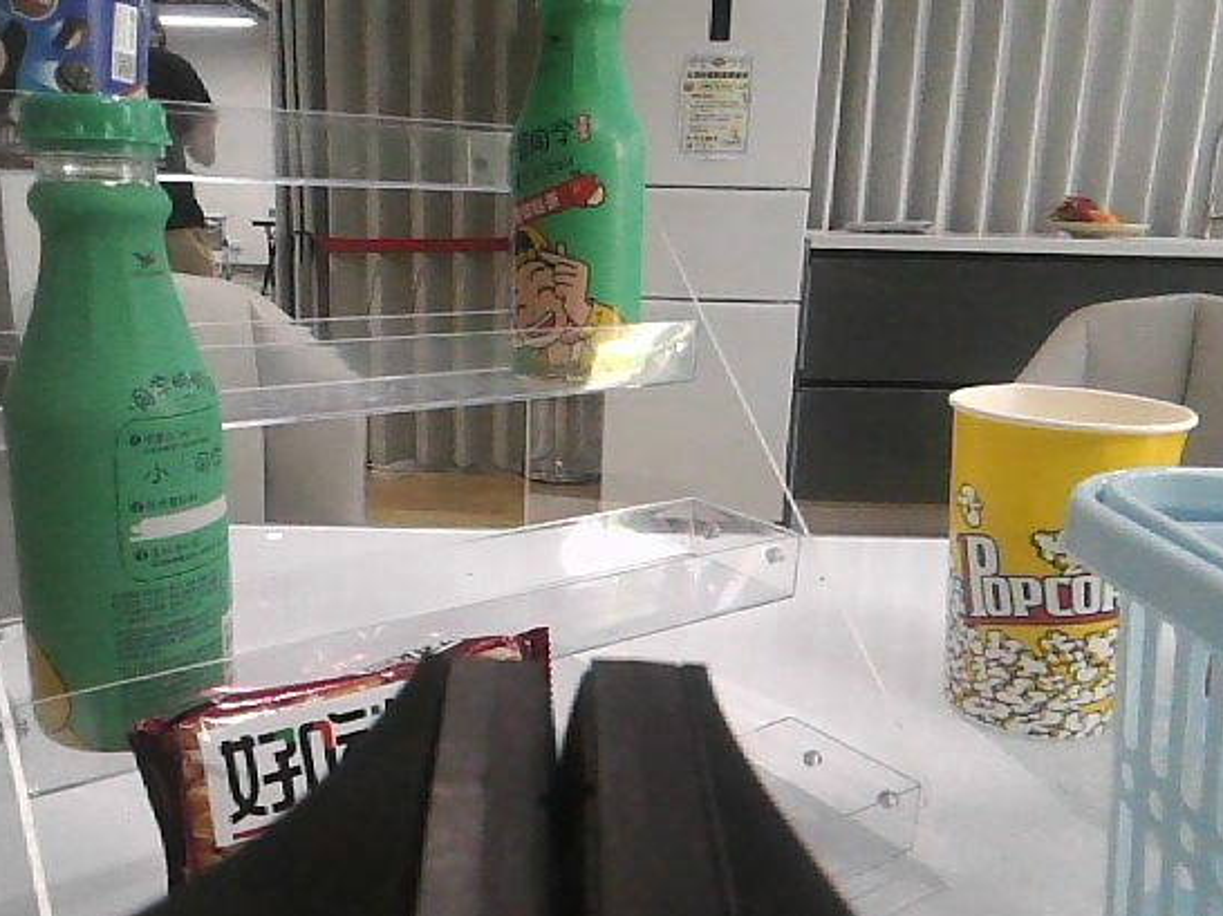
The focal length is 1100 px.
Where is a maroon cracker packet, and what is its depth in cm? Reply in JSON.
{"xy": [227, 767], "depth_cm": 32.5}
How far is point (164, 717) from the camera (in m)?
0.347
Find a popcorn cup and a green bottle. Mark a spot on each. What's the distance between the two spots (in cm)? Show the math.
Popcorn cup: pixel (1033, 621), depth ≈ 57.7 cm
Green bottle: pixel (110, 397), depth ≈ 33.3 cm
Difference in the image plane ≈ 39.4 cm
Depth difference = 57.7 - 33.3 = 24.4 cm
Total distance = sqrt(difference in the image plane^2 + depth difference^2) = sqrt(39.4^2 + 24.4^2) = 46.3 cm
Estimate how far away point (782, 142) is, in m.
3.254
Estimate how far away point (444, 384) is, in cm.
48.9
